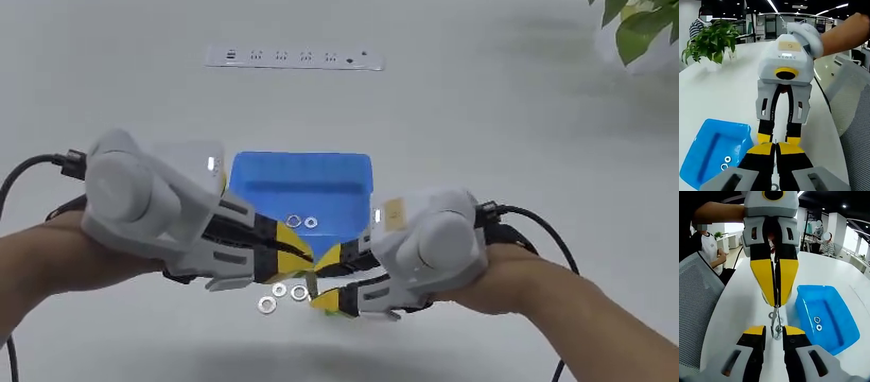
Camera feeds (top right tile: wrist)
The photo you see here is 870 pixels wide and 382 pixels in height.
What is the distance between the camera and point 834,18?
430.0 cm

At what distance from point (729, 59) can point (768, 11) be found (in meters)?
5.88

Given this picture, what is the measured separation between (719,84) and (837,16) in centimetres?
706.2

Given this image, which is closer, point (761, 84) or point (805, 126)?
point (761, 84)

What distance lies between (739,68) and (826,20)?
6.44 m

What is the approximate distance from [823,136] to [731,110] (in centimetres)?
28.2

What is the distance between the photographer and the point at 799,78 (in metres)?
0.13

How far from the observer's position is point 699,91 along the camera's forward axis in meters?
0.42

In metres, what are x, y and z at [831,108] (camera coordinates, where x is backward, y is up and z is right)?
(-0.331, -0.047, 0.201)

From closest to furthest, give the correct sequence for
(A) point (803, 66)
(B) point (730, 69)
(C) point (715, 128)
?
(A) point (803, 66) < (C) point (715, 128) < (B) point (730, 69)

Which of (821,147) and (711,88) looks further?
(711,88)

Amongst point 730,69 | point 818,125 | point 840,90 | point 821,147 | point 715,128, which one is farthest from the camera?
point 730,69

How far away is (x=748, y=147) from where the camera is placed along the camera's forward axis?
0.658 ft

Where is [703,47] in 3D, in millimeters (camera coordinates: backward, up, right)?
(-458, 271, -403)

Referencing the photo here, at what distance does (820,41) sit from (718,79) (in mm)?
540

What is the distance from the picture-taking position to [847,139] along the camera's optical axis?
0.22 m

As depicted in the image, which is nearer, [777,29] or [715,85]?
[715,85]

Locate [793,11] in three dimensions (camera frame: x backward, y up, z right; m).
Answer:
(-4.651, 4.857, 1.110)

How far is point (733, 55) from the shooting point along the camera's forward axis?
72.6 cm

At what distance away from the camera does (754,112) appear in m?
0.31

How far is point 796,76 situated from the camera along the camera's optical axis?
12.4 cm

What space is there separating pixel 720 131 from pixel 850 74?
422mm

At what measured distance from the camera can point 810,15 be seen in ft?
14.90
